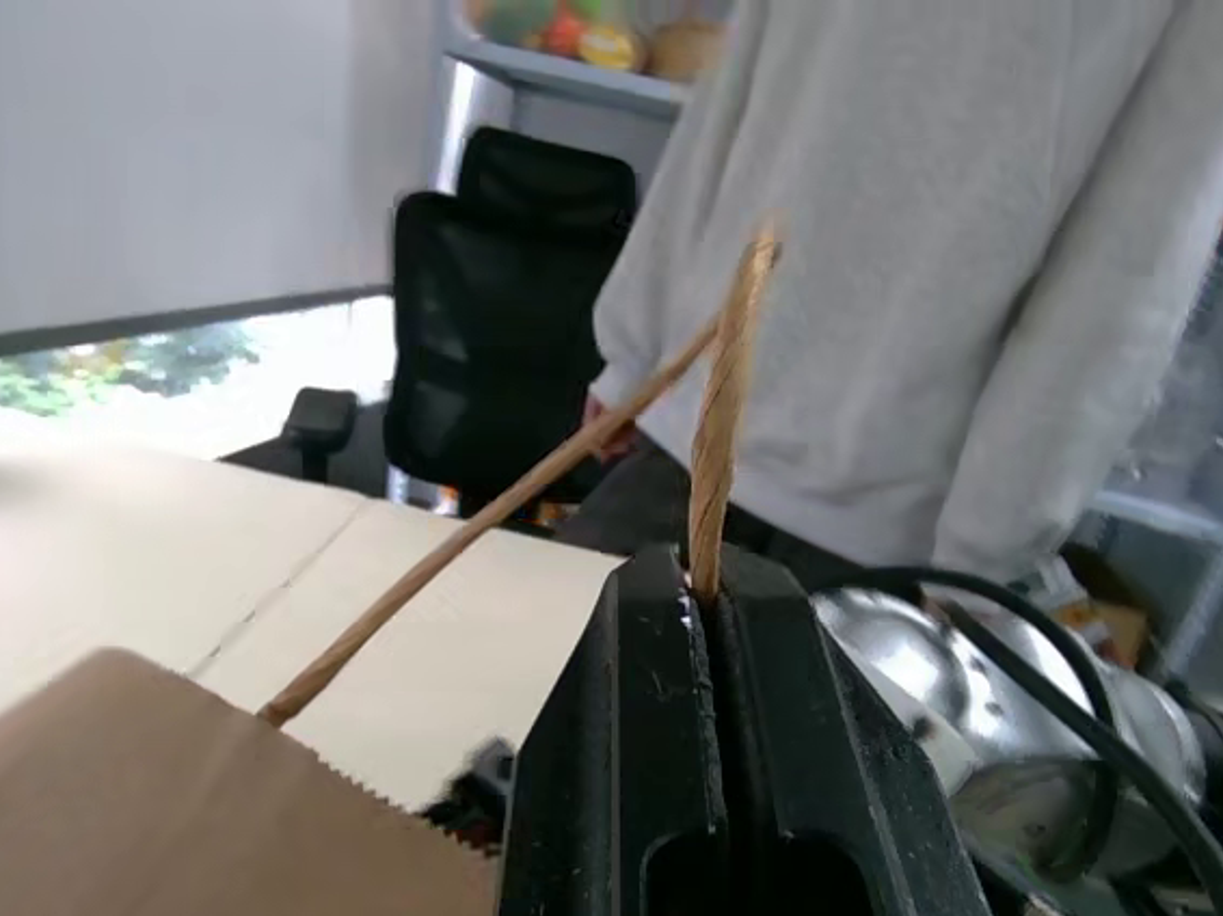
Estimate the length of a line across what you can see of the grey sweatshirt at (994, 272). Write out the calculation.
Physical span ≈ 42.0 cm
Edge pixels: (667, 141), (1177, 345)
Span in the image = √((1177 - 667)² + (345 - 141)²) = 549 px
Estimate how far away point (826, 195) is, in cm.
61.3
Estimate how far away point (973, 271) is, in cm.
56.8
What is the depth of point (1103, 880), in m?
0.254
